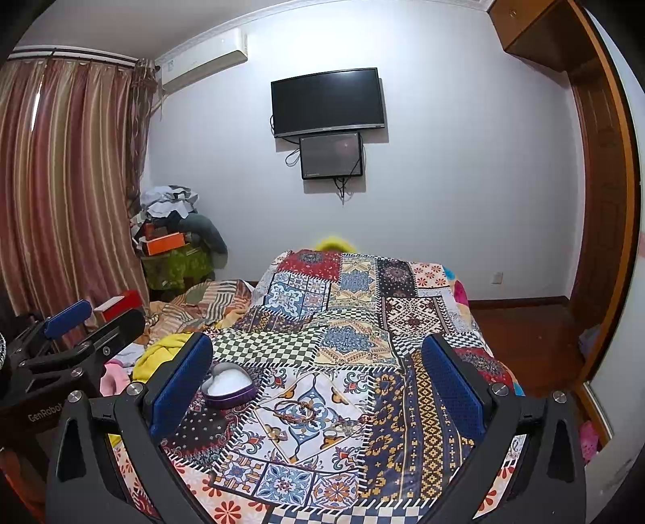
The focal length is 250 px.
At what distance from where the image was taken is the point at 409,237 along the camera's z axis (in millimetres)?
1578

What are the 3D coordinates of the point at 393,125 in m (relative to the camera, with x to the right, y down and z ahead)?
(0.504, -0.896, 1.348)

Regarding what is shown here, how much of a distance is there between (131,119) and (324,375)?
7.973ft

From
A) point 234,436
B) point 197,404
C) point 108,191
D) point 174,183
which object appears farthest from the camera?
point 174,183

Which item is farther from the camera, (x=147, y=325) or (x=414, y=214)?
(x=414, y=214)

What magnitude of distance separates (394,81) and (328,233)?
1.167 metres

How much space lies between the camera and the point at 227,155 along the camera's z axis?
1.672m

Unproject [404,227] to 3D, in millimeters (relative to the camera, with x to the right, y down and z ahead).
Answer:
(593, -262, 1563)

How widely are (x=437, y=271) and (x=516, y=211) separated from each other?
1.099m

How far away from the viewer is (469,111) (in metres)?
1.167

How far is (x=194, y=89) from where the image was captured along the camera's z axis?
1535mm

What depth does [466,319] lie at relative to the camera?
67.9 centimetres

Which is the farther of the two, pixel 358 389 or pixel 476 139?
pixel 476 139

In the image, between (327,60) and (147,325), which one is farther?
(327,60)

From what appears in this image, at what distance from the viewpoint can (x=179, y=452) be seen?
0.258 metres

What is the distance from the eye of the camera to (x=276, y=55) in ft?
4.335

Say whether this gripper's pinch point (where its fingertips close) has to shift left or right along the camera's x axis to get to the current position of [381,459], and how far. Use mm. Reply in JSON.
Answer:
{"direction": "right", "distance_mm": 81}

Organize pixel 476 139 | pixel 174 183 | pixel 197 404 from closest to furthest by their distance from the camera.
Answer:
1. pixel 197 404
2. pixel 476 139
3. pixel 174 183

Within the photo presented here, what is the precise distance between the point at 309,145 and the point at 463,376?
160.8cm

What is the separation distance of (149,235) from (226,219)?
0.627 meters

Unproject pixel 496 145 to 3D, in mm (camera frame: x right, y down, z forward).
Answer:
(1220, -811, 1189)

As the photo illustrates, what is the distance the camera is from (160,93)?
1.594m

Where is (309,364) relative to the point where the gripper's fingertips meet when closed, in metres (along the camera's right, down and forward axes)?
(-0.010, 0.153, 0.326)

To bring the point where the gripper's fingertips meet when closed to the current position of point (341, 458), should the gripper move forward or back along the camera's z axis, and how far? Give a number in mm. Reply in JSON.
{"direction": "forward", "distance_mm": 146}

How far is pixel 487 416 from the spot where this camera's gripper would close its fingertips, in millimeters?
93

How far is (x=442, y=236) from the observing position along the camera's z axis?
59.63 inches

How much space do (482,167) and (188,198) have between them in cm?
208.6
